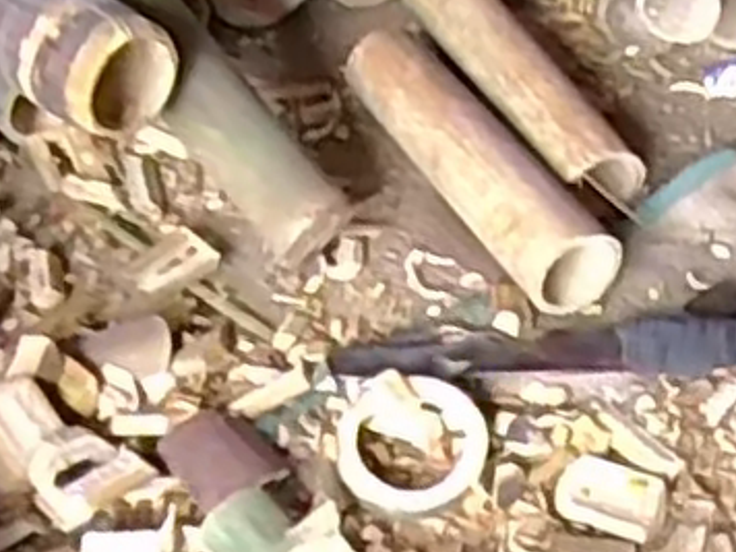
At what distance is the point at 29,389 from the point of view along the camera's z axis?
0.647 m

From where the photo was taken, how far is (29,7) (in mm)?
652

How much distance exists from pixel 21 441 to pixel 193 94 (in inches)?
8.02

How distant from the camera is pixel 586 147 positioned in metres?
0.718

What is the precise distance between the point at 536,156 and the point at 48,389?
0.289 meters

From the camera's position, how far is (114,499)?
2.001ft

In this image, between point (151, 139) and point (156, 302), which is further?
point (151, 139)

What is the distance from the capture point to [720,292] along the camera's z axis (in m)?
0.707

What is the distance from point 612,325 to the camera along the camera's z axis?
676 millimetres

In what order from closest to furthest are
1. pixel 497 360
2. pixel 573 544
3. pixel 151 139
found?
pixel 573 544 < pixel 497 360 < pixel 151 139

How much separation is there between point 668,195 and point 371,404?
9.28 inches

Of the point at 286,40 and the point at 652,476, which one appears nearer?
the point at 652,476

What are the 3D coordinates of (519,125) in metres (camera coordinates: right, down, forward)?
(0.090, -0.090, 0.752)

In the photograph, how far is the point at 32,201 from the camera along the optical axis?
761mm

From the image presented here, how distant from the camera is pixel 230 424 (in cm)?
63.7

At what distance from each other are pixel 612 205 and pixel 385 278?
0.137 meters

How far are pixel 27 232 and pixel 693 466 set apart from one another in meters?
0.390

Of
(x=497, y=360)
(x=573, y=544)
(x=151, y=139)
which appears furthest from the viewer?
(x=151, y=139)

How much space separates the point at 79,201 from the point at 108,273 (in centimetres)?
5.8

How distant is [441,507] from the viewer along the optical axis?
0.611 m

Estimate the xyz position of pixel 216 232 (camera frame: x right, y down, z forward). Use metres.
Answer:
(-0.087, -0.026, 0.751)

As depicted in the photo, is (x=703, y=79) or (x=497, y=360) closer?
(x=497, y=360)

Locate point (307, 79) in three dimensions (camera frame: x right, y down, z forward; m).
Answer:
(-0.040, -0.129, 0.841)
